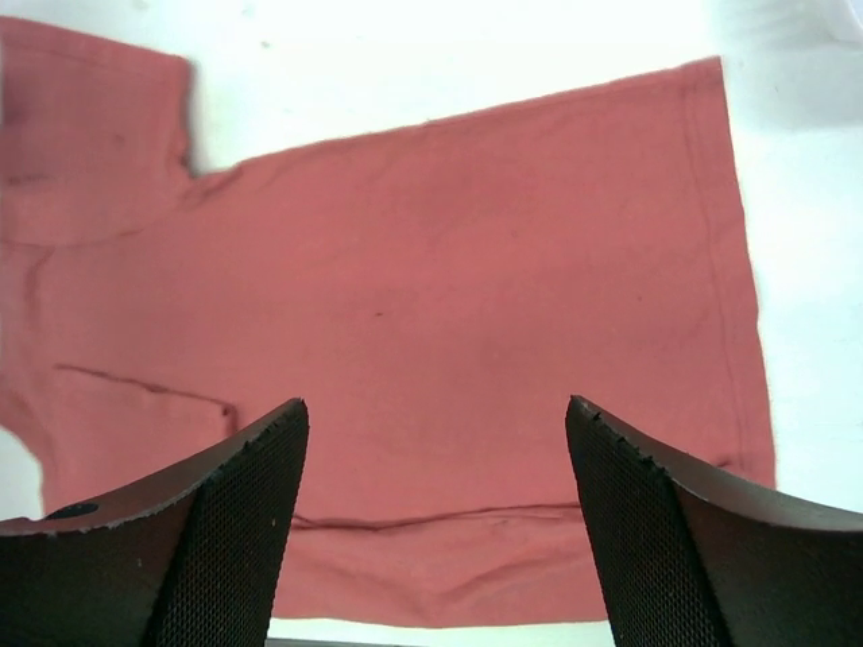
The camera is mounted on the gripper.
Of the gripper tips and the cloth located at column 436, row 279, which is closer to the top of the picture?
The cloth located at column 436, row 279
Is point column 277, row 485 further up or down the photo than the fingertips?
Down
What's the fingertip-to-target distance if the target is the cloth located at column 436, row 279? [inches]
Around 9.4 inches
